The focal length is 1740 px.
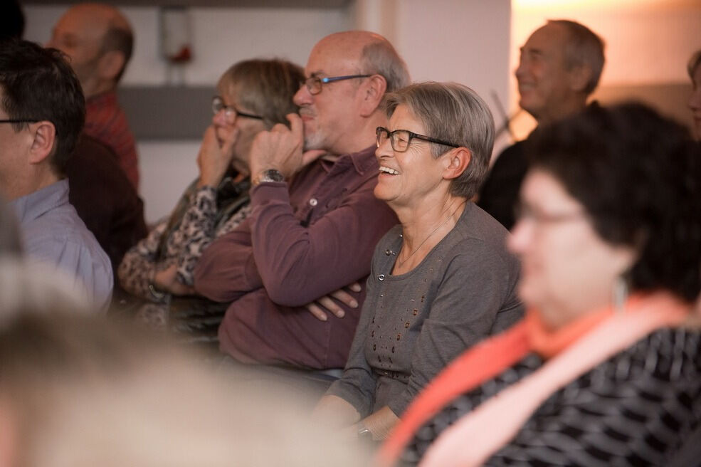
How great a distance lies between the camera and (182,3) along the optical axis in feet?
32.4

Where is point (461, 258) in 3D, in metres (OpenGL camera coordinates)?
(0.26, -0.06, -4.11)

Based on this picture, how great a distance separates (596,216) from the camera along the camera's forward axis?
2.44 m

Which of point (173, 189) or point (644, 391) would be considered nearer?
point (644, 391)

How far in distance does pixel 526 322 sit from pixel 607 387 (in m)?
0.35

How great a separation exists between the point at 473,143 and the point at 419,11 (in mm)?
3866

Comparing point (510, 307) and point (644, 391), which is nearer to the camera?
point (644, 391)

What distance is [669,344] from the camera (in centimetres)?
248

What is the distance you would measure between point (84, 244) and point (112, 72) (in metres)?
3.51

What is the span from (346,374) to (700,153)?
2194 millimetres

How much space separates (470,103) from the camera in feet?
14.6

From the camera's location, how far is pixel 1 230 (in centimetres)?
194

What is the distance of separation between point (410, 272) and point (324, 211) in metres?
1.01

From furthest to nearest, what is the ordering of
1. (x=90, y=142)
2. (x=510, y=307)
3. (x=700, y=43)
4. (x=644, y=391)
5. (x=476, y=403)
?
(x=700, y=43)
(x=90, y=142)
(x=510, y=307)
(x=476, y=403)
(x=644, y=391)

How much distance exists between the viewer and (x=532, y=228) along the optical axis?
101 inches

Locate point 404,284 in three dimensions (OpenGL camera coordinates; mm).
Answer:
(135, -127, -4332)

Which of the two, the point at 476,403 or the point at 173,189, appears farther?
the point at 173,189

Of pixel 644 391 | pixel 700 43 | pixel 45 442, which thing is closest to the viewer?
pixel 45 442

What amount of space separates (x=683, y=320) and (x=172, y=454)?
3.85 feet

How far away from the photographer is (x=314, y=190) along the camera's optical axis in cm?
549

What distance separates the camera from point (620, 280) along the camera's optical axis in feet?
8.11

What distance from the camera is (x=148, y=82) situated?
1025cm

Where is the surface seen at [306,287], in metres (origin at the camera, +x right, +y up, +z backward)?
(-0.12, -0.15, -4.82)
